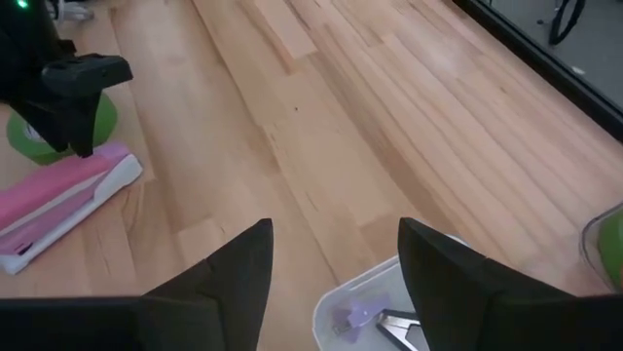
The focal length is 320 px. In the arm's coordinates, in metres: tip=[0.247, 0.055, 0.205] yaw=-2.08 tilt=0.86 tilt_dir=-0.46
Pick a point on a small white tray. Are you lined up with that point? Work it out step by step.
Small white tray: pixel (331, 293)
Spot straight below the gripper: (334, 294)
Error right in the image ~ -0.002 m
Error up in the image ~ 0.000 m
Image right, in the arm's axes = (cos(yaw), sin(yaw)) = (cos(-2.08), sin(-2.08)) = (-0.487, -0.873)
Image up, in the arm's axes = (-sin(yaw), cos(yaw)) = (0.873, -0.487)
Move = error right * image right + error up * image up = -0.002 * (-0.487, -0.873) + 0.000 * (0.873, -0.487) = (0.001, 0.002) m
Goal = tip + move = (0.247, 0.055) + (0.001, 0.002) = (0.248, 0.057) m
Distance to move = sqrt(0.001**2 + 0.002**2) = 0.002 m
Lined up (within 0.02 m)? 0.002 < 0.02, so yes
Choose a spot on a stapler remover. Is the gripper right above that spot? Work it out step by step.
Stapler remover: pixel (392, 323)
Spot straight below the gripper: (334, 294)
Error right in the image ~ 0.053 m
Error up in the image ~ -0.015 m
Image right, in the arm's axes = (cos(yaw), sin(yaw)) = (cos(-2.08), sin(-2.08)) = (-0.487, -0.873)
Image up, in the arm's axes = (-sin(yaw), cos(yaw)) = (0.873, -0.487)
Move = error right * image right + error up * image up = 0.053 * (-0.487, -0.873) + (-0.015) * (0.873, -0.487) = (-0.039, -0.039) m
Goal = tip + move = (0.247, 0.055) + (-0.039, -0.039) = (0.208, 0.016) m
Distance to move = sqrt((-0.039)**2 + (-0.039)**2) = 0.055 m
Lined up (within 0.02 m)? 0.055 >= 0.02, so no
